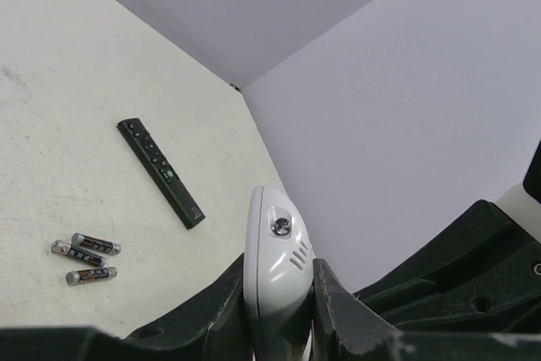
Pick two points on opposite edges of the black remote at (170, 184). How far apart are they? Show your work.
Real span ≈ 15.0 cm
Edge pixels: (125, 119), (197, 223)
Span in pixels = √((197 − 125)² + (223 − 119)²) = 126 px
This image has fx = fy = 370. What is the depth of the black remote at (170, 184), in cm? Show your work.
Depth = focal length × real span / span in pixels = 370 × 15.0 / 126 = 44.0 cm
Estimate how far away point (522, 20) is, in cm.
75.9
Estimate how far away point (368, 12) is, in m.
0.881
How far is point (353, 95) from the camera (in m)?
0.886
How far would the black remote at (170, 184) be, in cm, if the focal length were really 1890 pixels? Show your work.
Depth = focal length × real span / span in pixels = 1890 × 15.0 / 126 = 225.0 cm
